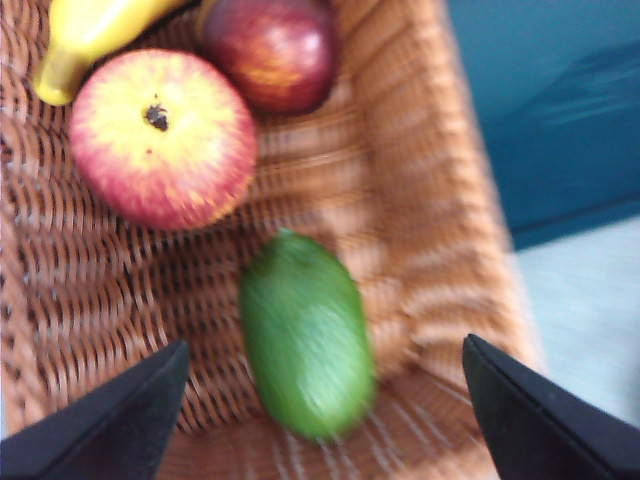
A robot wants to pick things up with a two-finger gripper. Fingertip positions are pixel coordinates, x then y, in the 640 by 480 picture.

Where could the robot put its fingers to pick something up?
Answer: [[218, 348], [379, 310]]

